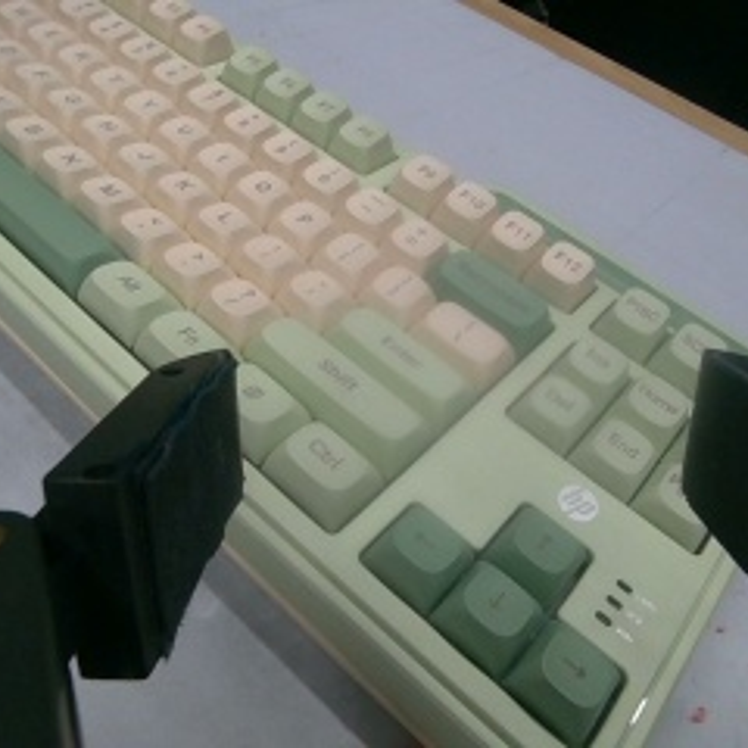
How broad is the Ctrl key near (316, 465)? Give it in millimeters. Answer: Looks like 22 millimeters.
